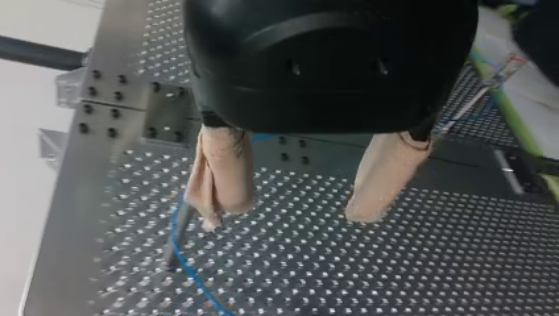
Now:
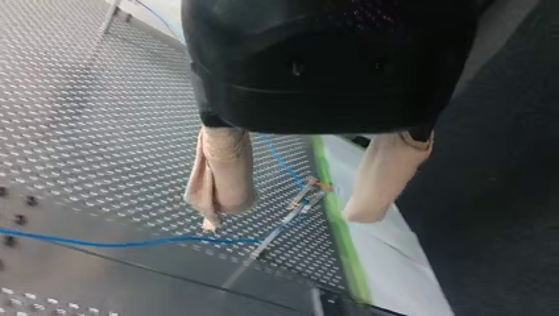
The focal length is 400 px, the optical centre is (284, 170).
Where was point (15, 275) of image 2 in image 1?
[316, 166]
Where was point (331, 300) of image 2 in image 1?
[513, 157]
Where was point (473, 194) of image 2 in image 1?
out of view
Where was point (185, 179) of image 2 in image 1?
hidden
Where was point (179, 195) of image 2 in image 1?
hidden
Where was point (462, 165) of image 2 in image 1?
out of view
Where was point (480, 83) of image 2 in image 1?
out of view
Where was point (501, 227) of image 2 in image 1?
out of view
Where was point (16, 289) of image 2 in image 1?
[321, 174]
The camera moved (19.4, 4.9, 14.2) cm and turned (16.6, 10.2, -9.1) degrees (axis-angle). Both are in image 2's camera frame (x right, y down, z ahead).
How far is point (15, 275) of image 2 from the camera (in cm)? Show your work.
Same point in image 1: (316, 166)
Lens distortion: small
With the camera's turn undone = (316, 166) rotated by (-16.6, -10.2, 9.1) degrees = (235, 284)
Shift in x = 235 - 15 = 220 px
Pixels from centre = 235 - 284 = -49 px
Depth = (focal length * move right - pixels from centre * move ahead) / shift = (400 * 19.4 - (-49) * 14.2) / 220 = (7760 - (-695.8)) / 220 = 8455.8 / 220 = 38.4 cm
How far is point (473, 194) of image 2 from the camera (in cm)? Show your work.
Same point in image 1: out of view, so can't triangulate
Depth ≈ 100.2 cm
